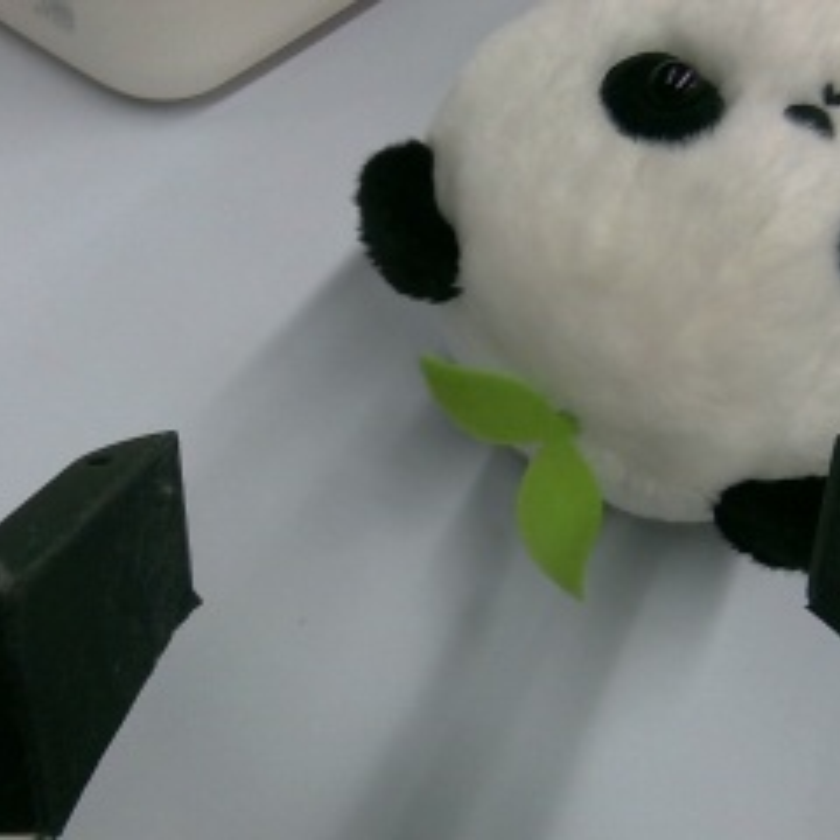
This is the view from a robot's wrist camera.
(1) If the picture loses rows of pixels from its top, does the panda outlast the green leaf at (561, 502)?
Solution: No.
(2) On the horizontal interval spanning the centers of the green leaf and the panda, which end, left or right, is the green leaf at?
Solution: Left.
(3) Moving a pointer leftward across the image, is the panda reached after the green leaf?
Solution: No.
